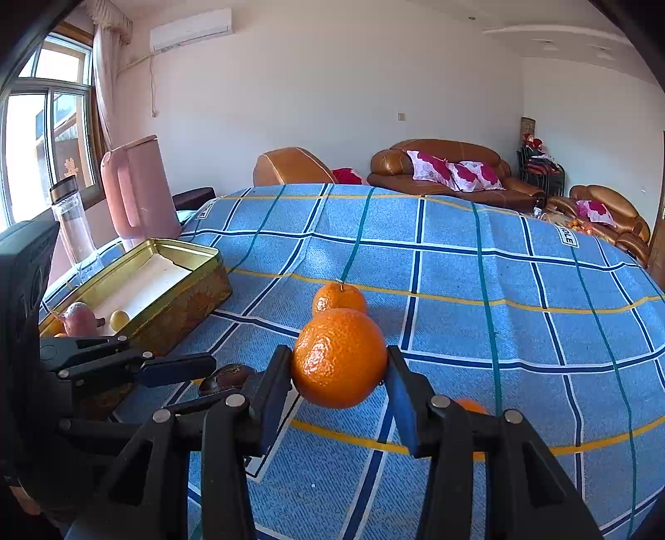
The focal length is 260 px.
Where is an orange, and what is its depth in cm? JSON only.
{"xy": [340, 355], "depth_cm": 9.6}
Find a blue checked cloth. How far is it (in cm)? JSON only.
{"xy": [523, 319], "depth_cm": 19.9}
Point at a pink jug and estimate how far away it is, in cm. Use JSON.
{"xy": [139, 199], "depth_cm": 33.6}
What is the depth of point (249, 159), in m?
2.128
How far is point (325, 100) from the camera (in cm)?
201.7
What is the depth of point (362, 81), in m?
1.976
